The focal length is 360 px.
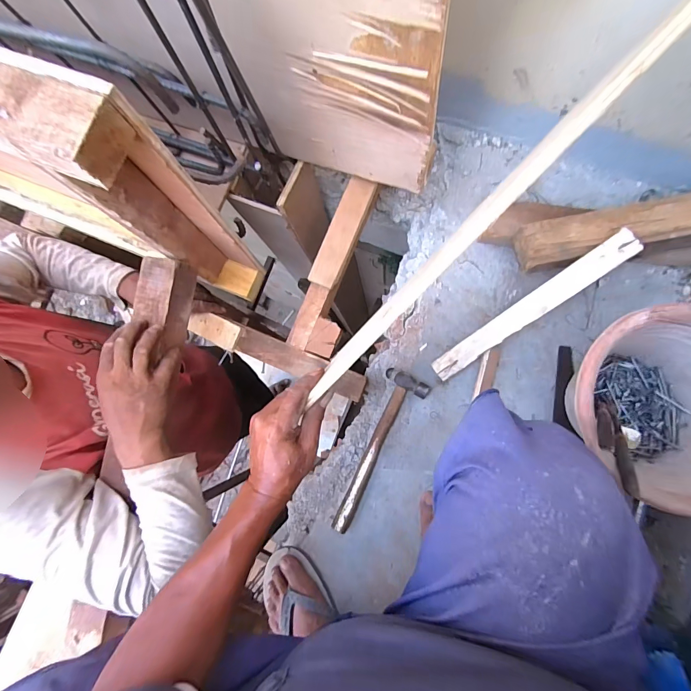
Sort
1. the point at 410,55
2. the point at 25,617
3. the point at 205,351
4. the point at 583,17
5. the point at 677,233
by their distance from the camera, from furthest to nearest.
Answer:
1. the point at 205,351
2. the point at 25,617
3. the point at 677,233
4. the point at 583,17
5. the point at 410,55

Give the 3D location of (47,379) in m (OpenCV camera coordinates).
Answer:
(-0.433, 0.049, 0.524)

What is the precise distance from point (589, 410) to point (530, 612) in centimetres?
26.5

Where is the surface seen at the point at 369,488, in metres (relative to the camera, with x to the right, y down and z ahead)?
(0.043, 0.251, 0.630)

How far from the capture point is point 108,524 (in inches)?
18.54

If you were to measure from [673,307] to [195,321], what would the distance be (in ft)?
2.35

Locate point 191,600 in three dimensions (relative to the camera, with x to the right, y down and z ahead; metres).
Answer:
(-0.145, 0.239, 0.338)

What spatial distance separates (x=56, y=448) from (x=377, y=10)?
63.7cm

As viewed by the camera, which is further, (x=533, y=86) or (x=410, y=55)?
(x=533, y=86)

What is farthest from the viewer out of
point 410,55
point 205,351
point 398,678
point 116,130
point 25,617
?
point 205,351

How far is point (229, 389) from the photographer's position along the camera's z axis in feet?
3.38

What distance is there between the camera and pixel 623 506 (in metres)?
0.28

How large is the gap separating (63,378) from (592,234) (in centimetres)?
81.9

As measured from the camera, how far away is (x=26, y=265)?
2.029 feet

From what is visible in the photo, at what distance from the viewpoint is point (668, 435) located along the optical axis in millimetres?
539

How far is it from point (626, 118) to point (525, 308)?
0.31m

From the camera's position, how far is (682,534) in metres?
0.56

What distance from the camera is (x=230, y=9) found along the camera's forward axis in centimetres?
38.9

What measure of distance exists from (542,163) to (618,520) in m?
0.28

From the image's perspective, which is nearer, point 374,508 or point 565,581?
point 565,581

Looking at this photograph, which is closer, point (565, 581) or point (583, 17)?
point (565, 581)

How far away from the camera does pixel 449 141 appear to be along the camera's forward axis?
2.220ft

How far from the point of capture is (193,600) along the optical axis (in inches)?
13.30
